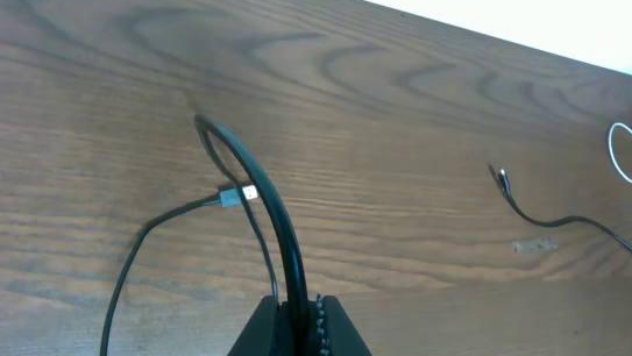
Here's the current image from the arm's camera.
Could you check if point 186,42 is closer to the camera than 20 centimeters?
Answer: No.
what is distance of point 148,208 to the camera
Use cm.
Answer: 31.4 centimeters.
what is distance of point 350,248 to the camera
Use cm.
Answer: 38.5 centimeters.
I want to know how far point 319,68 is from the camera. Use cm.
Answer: 42.5 centimeters.
